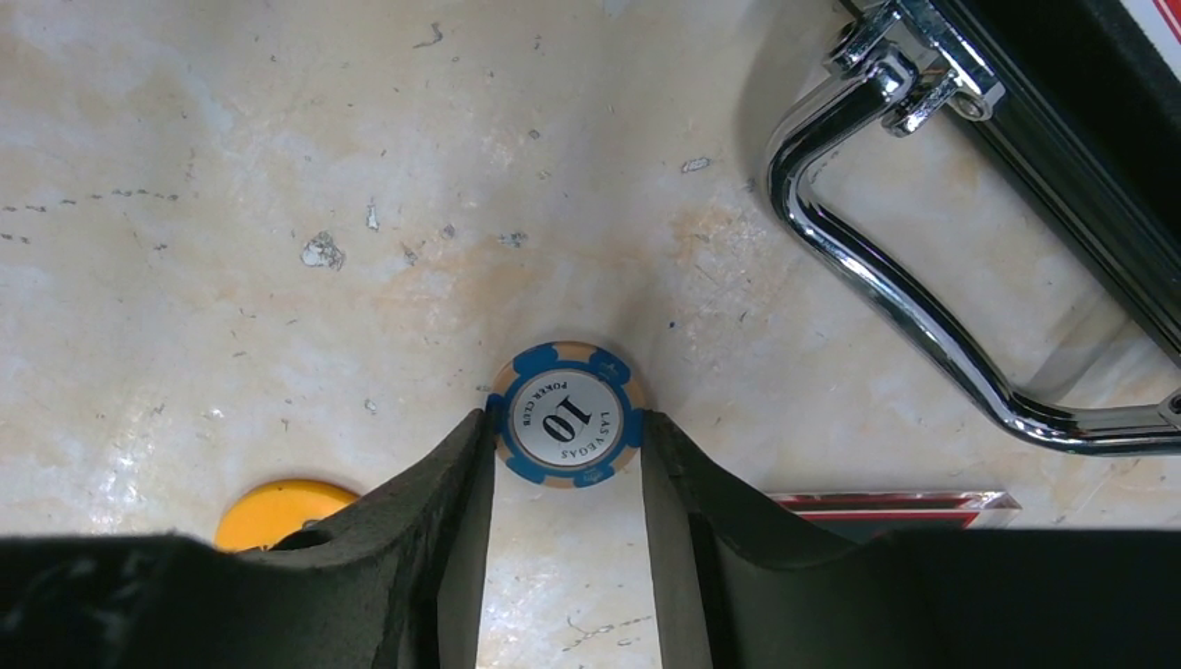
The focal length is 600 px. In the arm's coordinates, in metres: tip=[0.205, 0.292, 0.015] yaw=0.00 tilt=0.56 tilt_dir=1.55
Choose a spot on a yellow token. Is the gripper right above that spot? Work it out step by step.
Yellow token: pixel (288, 502)
Going straight down, the gripper lands at: (574, 421)
Gap right in the picture ≈ -0.074 m
Gap up in the picture ≈ -0.024 m
Picture right, in the arm's axes = (cos(yaw), sin(yaw)) = (cos(0.00), sin(0.00)) = (1.000, 0.000)
Picture up, in the arm's axes = (-sin(yaw), cos(yaw)) = (0.000, 1.000)
Move = gap right · picture right + gap up · picture up = -0.074 · (1.000, 0.000) + (-0.024) · (0.000, 1.000) = (-0.074, -0.024) m
Goal = tip + move = (0.205, 0.292) + (-0.074, -0.024) = (0.131, 0.268) m
Length of the move = √((-0.074)² + (-0.024)²) = 0.078 m
Lined up (within 0.02 m)? 0.078 ≥ 0.02, so no
